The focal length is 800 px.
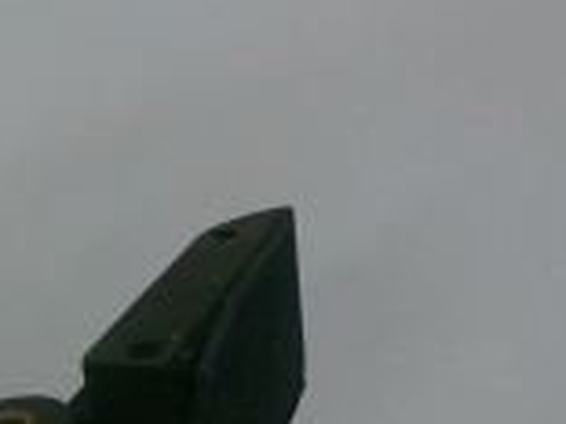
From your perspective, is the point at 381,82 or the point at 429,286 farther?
the point at 381,82

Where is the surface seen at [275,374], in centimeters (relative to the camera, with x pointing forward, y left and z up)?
(9.2, 0.1, -1.9)

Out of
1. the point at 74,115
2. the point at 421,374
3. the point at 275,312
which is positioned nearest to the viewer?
the point at 275,312

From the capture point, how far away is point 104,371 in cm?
7.2

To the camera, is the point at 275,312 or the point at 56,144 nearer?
the point at 275,312

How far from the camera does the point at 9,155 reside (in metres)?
0.254

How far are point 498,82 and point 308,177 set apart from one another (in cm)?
7.9

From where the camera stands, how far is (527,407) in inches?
8.17

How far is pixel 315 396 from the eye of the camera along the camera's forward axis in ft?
0.693

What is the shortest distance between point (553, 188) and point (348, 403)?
0.099 metres

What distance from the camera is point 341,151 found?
0.255 meters

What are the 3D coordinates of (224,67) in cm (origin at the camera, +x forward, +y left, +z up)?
(27.4, 1.7, 4.7)

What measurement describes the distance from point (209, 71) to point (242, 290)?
0.646 ft

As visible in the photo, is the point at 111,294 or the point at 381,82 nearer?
the point at 111,294

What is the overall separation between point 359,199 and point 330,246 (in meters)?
0.019

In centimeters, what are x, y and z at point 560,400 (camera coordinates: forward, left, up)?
(20.8, -7.6, -5.2)

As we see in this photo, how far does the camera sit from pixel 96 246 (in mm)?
237

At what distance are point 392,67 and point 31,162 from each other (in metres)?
0.116

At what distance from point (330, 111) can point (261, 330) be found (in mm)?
183

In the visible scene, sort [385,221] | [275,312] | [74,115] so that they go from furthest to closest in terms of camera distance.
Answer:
[74,115] > [385,221] > [275,312]

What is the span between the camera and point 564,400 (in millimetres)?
208

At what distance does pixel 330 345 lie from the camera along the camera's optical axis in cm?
21.9

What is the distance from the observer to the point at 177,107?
0.867 ft
